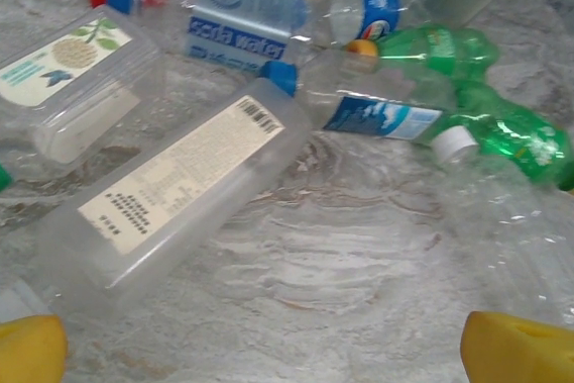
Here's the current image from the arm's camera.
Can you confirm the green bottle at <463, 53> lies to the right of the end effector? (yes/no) yes
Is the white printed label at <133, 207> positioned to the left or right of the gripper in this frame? left
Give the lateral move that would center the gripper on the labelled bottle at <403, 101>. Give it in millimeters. right by 110
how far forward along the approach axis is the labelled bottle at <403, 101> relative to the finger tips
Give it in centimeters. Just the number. 23.8
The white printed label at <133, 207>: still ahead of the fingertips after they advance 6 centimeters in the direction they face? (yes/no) yes
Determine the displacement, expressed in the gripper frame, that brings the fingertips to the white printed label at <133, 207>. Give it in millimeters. left by 63, then down by 21, then forward by 102
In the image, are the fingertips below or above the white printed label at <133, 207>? below
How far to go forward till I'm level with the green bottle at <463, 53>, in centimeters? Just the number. 31.4
